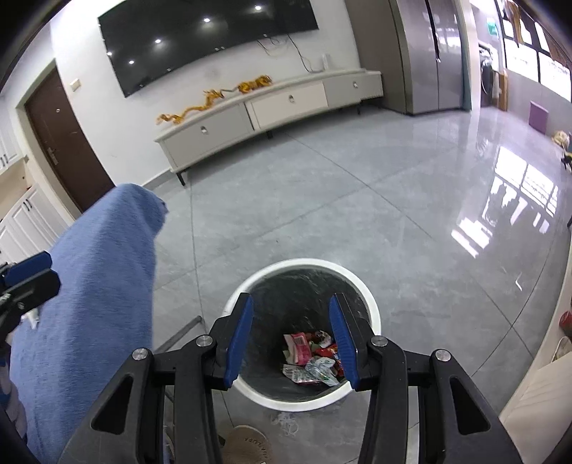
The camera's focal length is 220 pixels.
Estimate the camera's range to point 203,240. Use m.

Looks like 0.920 meters.

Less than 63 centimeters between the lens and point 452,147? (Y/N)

N

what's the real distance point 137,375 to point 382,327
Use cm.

Roughly 55.8 centimeters.

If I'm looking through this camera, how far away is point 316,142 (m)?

Looks like 1.316 meters.

